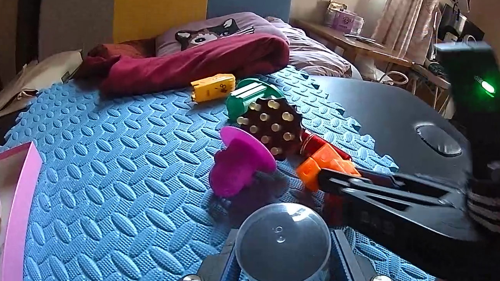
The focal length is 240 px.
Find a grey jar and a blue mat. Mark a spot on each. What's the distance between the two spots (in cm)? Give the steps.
Grey jar: at (283, 252), depth ≈ 10.2 cm
Blue mat: at (105, 181), depth ≈ 17.1 cm
Offset in the image plane ≈ 16.4 cm
Depth offset = 17.1 − 10.2 = 6.9 cm
Straight-line distance = √(offset in the image plane² + depth offset²) = √(16.4² + 6.9²) = 17.8 cm
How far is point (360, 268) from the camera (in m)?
0.085
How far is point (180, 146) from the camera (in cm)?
22.5
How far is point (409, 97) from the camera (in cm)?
62.8
